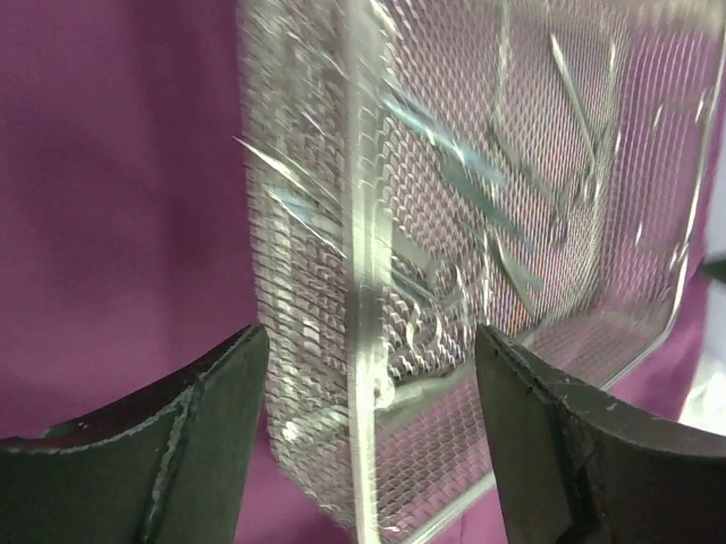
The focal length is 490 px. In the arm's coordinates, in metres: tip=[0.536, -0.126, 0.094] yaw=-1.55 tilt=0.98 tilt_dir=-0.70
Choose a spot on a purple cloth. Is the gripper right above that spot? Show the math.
Purple cloth: pixel (65, 271)
Spot straight below the gripper: (366, 334)
Offset right in the picture ≈ -0.065 m
Offset up in the picture ≈ 0.018 m
Picture right, in the arm's axes = (cos(yaw), sin(yaw)) = (cos(-1.55), sin(-1.55)) = (0.021, -1.000)
Picture up, in the arm's axes = (-sin(yaw), cos(yaw)) = (1.000, 0.021)
Move = offset right × picture right + offset up × picture up = -0.065 × (0.021, -1.000) + 0.018 × (1.000, 0.021) = (0.017, 0.065) m
Goal = tip + move = (0.536, -0.126) + (0.017, 0.065) = (0.553, -0.061) m
Distance to move = √(0.017² + 0.065²) = 0.067 m
Lined up (within 0.02 m)? 0.067 ≥ 0.02, so no
